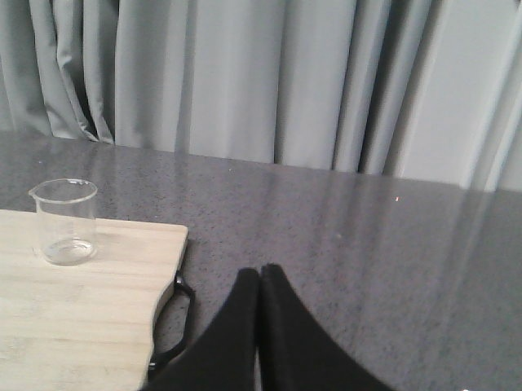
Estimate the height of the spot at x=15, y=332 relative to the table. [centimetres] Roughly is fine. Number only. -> 2
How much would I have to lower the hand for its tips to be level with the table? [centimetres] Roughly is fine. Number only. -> 15
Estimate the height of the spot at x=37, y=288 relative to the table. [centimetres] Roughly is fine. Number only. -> 2
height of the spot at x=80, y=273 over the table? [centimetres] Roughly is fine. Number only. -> 2
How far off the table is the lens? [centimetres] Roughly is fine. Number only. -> 22
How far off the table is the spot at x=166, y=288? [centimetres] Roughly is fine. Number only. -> 2
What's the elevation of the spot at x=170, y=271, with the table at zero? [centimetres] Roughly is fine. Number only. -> 2
